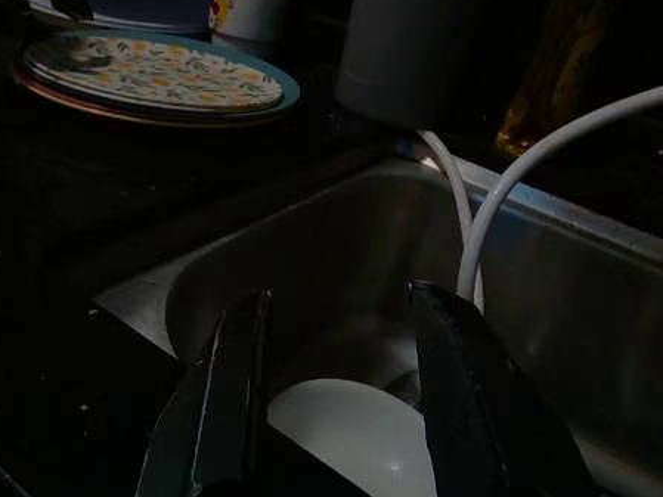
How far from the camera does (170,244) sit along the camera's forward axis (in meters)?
0.335

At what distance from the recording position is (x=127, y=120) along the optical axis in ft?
1.215

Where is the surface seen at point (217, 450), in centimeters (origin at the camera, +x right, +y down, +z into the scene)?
(-1.3, 2.3, 6.9)

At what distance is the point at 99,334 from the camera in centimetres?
19.7

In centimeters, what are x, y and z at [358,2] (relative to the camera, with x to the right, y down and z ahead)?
(2.4, -22.6, 53.5)

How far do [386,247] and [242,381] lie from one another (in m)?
0.478

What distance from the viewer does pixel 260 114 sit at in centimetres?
43.1

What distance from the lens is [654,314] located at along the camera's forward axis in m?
0.499

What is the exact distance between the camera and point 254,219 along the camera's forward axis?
40.4 centimetres

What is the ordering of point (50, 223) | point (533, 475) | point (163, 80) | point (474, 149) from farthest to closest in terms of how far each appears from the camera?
point (474, 149), point (163, 80), point (50, 223), point (533, 475)

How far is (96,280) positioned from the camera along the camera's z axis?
0.275 m

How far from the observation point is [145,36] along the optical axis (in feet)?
1.738

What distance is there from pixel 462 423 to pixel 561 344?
1.644ft

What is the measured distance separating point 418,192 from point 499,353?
1.523 feet

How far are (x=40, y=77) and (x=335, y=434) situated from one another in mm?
335

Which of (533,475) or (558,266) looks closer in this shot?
(533,475)

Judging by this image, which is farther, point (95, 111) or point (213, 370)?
point (95, 111)

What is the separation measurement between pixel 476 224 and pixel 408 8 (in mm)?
226

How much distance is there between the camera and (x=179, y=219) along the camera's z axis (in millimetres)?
339

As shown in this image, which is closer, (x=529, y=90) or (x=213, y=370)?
(x=213, y=370)

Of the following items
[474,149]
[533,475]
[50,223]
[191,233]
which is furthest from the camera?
[474,149]

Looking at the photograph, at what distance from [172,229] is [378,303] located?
0.292 m

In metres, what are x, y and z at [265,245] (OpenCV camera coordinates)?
(-0.048, -0.003, 0.425)
